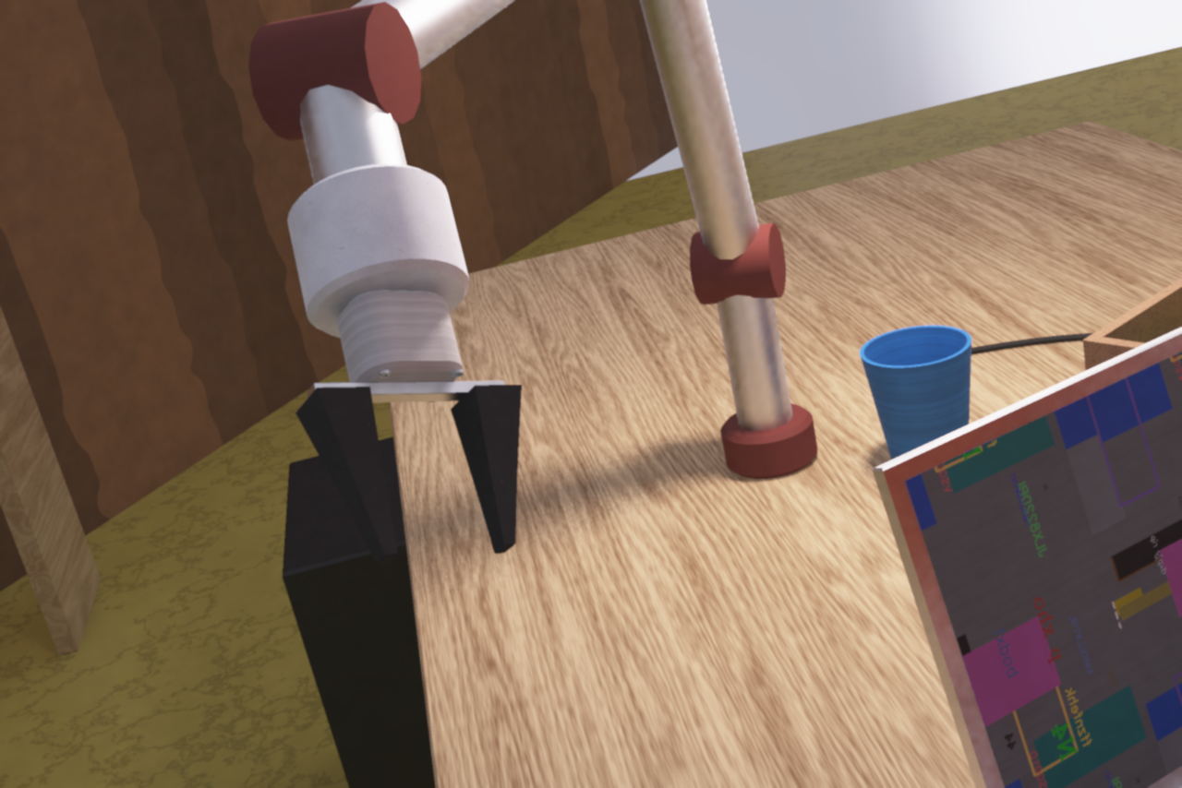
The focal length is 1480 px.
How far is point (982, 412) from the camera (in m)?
1.149
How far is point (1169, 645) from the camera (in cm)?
69.6
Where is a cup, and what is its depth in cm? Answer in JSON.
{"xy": [919, 389], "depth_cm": 103.8}
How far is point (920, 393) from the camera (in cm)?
103.9
